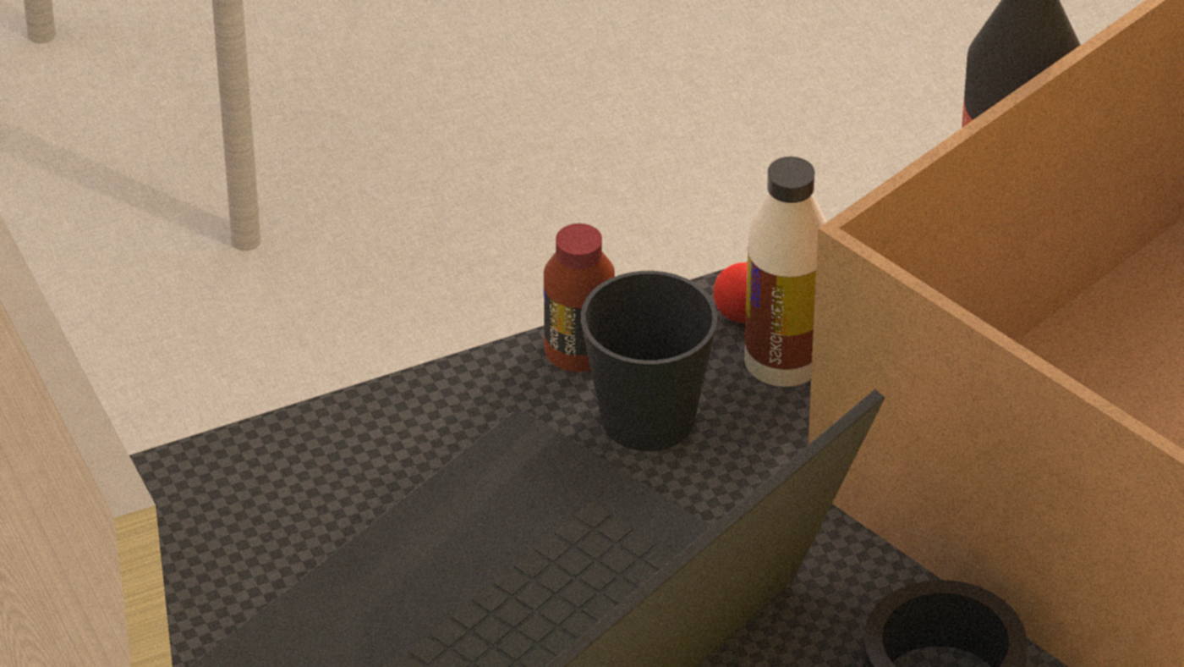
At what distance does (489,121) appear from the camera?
4.21 meters

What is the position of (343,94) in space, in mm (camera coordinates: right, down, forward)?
(-245, -235, 4236)

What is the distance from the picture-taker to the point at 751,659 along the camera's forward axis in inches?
103.24

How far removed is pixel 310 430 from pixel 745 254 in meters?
1.34

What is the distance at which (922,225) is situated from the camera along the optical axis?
2.65 meters

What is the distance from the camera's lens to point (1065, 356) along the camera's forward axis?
9.223 ft

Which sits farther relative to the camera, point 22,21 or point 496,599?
point 22,21

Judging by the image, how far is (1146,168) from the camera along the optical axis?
9.297 feet

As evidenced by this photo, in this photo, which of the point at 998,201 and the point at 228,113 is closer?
the point at 998,201

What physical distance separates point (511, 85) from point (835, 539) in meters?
1.61

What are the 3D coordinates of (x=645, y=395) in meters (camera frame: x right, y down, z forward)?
(0.034, 0.039, 2.707)

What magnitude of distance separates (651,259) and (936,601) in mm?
1485

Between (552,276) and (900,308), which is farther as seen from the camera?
(552,276)

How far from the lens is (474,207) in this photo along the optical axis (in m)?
4.11

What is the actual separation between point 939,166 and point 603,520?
306 mm

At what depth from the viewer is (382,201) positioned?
13.519 ft

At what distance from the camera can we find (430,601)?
8.668 feet
